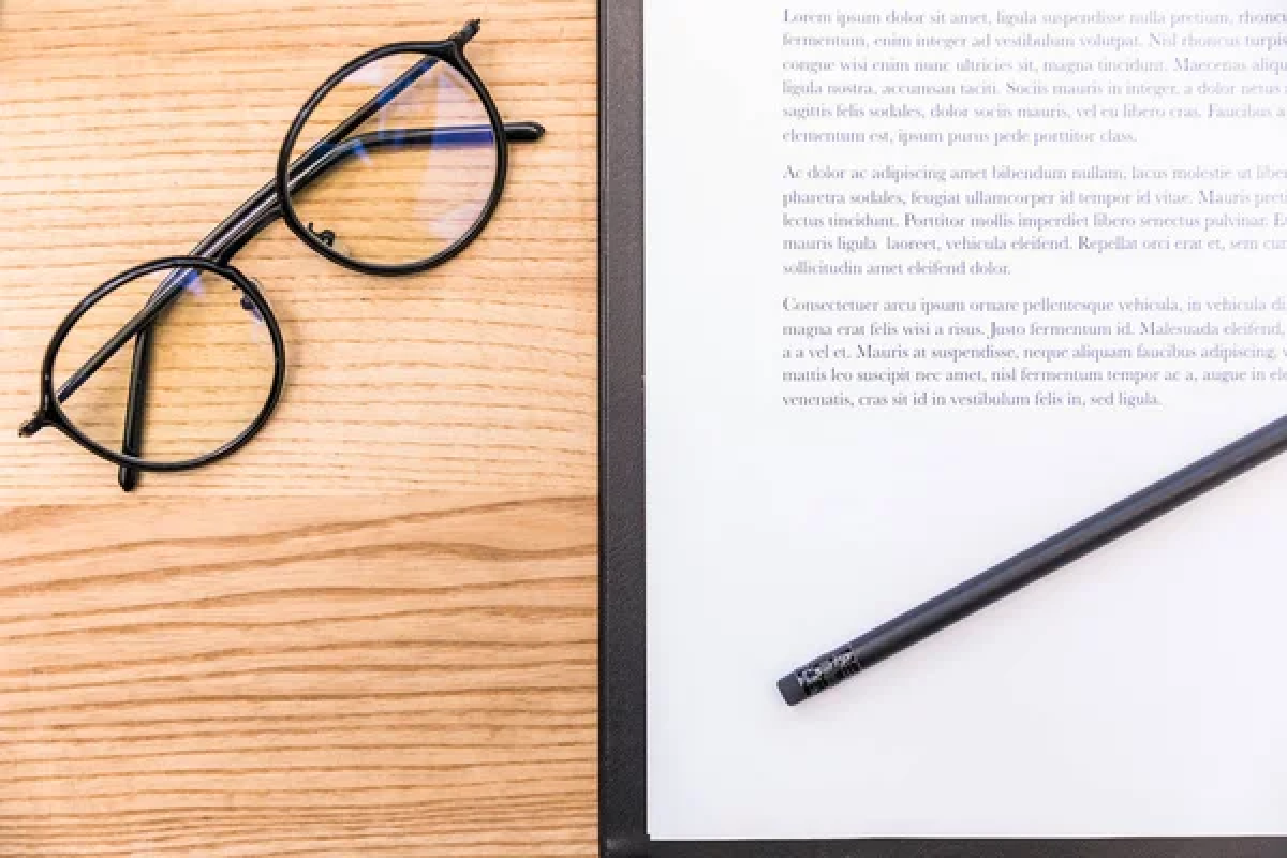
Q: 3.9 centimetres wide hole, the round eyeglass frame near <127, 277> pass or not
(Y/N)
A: N.
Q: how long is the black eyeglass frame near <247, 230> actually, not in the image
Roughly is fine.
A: 14 centimetres.
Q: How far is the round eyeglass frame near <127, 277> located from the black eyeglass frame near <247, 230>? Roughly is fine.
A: 3 centimetres.
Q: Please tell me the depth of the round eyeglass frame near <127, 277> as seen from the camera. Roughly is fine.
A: 41 centimetres.
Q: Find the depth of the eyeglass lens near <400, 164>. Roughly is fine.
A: 42 centimetres.
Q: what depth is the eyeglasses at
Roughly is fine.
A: 42 centimetres.
